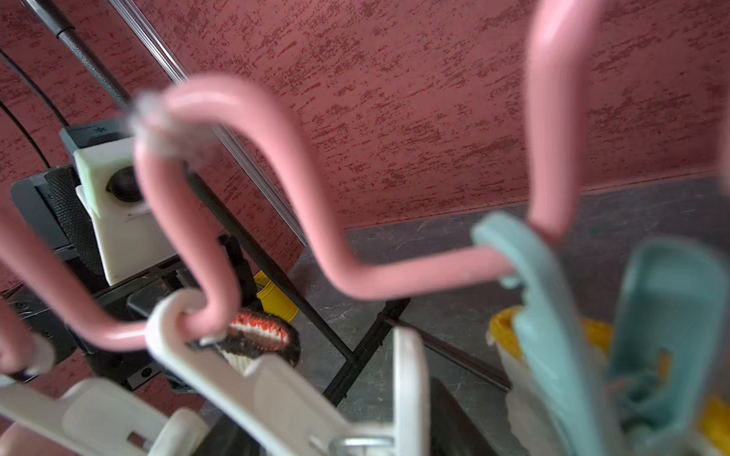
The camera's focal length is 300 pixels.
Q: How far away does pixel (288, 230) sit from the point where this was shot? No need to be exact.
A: The camera is 41 in from pixel (288, 230).
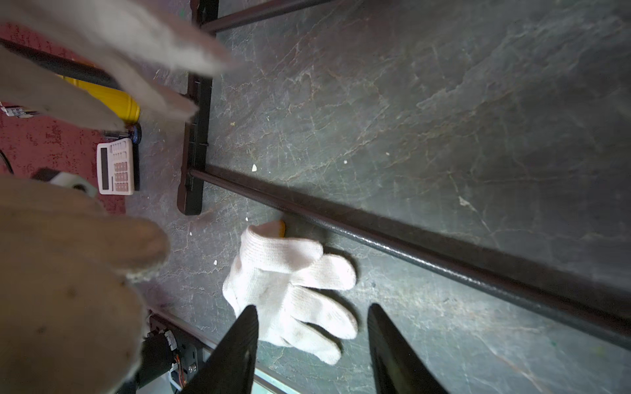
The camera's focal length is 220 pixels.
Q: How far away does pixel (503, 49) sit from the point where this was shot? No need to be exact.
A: The camera is 5 in from pixel (503, 49).
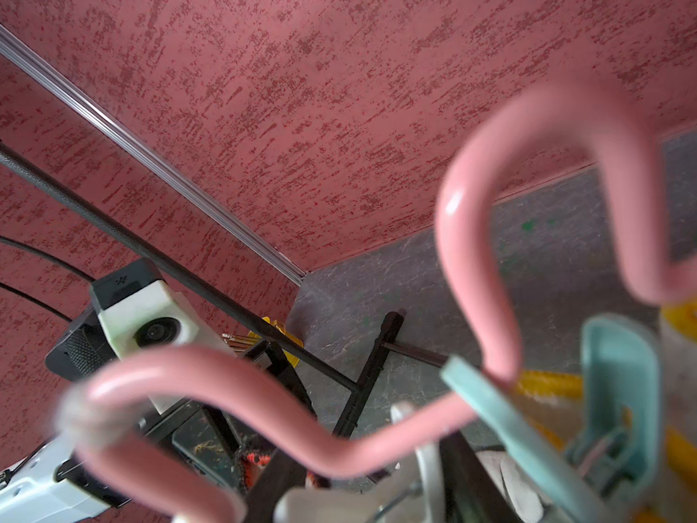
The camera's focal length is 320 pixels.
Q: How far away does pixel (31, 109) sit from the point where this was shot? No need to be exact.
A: The camera is 30 in from pixel (31, 109).
